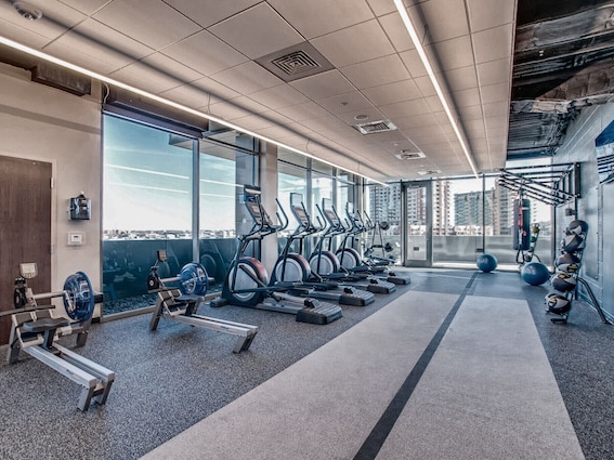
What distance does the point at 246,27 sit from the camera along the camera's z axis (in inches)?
126

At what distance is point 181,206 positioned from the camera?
22.5 feet

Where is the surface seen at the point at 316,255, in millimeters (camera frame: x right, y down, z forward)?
(201, 572, 7766)

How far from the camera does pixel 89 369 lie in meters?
2.74

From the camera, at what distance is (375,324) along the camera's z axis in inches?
189

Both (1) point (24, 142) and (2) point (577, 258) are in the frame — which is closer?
(1) point (24, 142)

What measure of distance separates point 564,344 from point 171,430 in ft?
13.6

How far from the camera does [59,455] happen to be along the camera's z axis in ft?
6.35

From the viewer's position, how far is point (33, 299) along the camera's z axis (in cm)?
337

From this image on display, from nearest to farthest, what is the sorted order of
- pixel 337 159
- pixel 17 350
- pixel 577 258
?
pixel 17 350 < pixel 577 258 < pixel 337 159

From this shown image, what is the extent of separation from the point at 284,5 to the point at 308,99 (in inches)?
83.3

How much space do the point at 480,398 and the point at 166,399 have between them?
236 centimetres

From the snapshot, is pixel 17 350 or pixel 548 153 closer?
pixel 17 350

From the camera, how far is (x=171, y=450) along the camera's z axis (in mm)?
1990

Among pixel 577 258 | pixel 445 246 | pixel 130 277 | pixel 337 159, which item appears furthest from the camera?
pixel 445 246

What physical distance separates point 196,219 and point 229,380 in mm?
3667

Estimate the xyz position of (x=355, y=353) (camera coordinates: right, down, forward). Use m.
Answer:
(0.49, 1.27, 3.64)

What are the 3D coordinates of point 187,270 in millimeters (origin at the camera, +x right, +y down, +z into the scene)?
(-1611, 540, 4677)

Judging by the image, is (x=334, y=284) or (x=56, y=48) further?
(x=334, y=284)

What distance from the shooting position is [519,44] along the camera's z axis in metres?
3.93

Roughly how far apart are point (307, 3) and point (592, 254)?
230 inches

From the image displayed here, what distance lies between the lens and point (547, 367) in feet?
11.0

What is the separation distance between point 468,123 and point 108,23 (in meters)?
5.51
